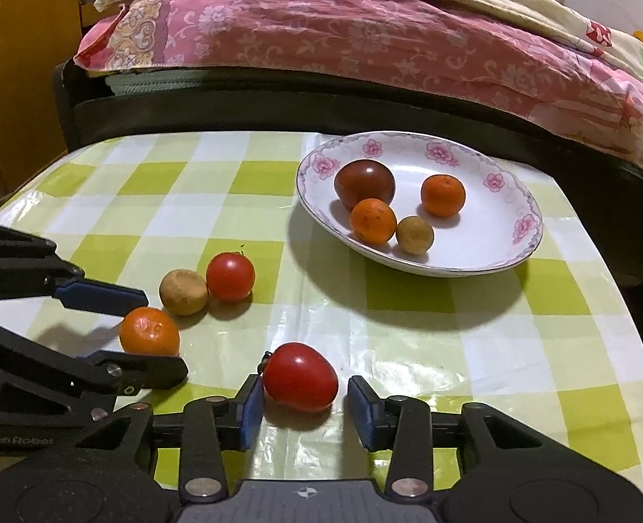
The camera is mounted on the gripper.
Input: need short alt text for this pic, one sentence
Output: Robot grippers reach toward small fruits on a checkered table, with more fruit on a plate behind.
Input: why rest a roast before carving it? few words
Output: So it keeps its juices
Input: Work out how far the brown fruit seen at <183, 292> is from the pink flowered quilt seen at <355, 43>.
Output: ~11.3 inches
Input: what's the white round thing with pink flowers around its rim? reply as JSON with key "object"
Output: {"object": "plate"}
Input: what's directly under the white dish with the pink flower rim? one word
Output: Tablecloth
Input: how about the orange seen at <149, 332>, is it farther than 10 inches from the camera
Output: no
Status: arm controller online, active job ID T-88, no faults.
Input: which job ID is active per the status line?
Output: Job T-88
